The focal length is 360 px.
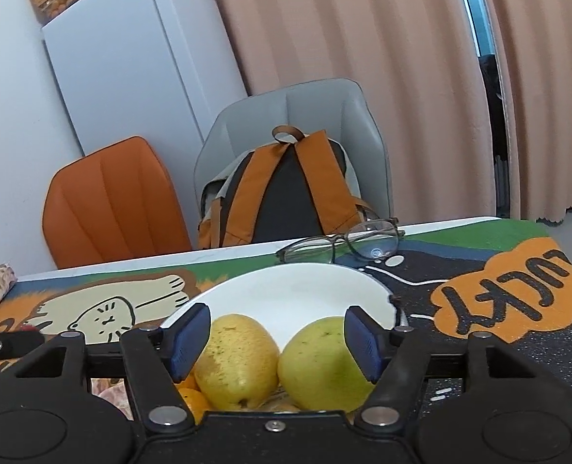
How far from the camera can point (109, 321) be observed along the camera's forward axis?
1.312ft

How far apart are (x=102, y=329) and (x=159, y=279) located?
10.8 cm

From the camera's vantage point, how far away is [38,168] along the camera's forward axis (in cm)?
97.7

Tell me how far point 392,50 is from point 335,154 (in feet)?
2.77

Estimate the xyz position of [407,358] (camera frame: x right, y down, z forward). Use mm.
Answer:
(29, 30, 80)

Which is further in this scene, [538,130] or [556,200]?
[556,200]

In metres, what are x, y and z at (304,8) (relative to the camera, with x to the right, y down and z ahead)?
(0.077, -0.871, 1.215)

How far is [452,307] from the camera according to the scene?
273mm

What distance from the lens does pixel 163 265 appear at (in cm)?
49.8

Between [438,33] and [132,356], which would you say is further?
[438,33]

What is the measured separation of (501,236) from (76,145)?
1.33m

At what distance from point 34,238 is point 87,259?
0.19 meters

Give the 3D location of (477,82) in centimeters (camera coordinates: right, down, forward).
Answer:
(76.7, -58.9, 120.3)

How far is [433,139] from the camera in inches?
52.60

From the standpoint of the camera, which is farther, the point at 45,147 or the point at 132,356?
the point at 45,147

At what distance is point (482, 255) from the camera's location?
0.32 meters

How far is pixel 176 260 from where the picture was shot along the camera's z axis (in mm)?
504

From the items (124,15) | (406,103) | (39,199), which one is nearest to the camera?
(124,15)

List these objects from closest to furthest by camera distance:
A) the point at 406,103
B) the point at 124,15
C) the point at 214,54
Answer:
the point at 124,15 < the point at 214,54 < the point at 406,103

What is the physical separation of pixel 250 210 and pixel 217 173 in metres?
0.20

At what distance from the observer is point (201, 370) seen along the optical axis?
212mm

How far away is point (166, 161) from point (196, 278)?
768 millimetres

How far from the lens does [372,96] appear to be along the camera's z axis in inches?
52.33
